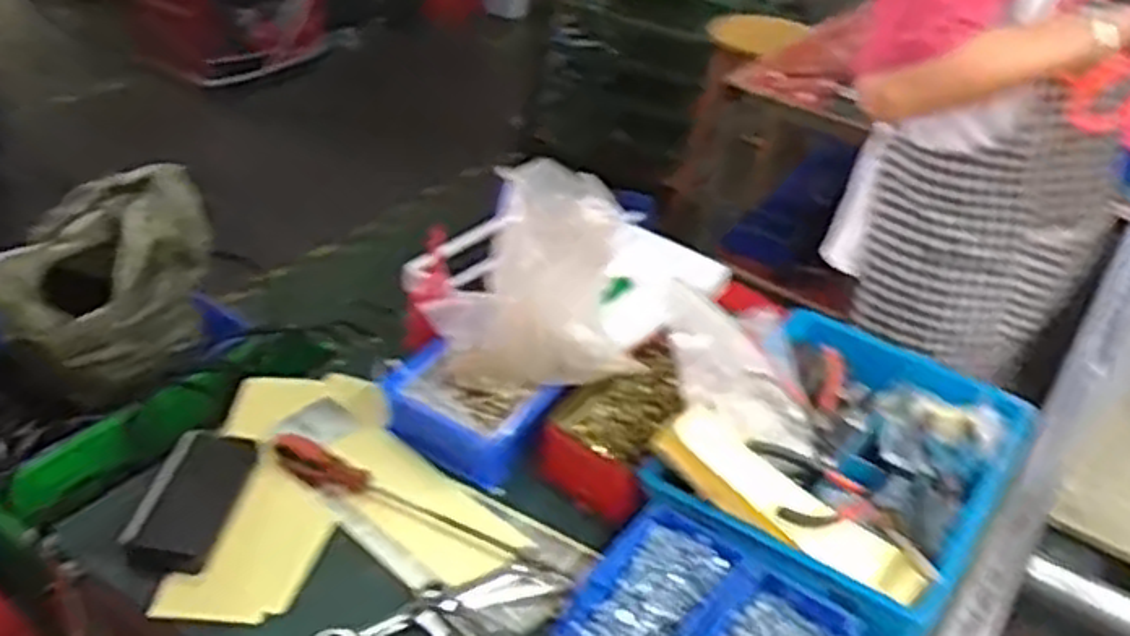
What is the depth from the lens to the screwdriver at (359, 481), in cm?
95.1
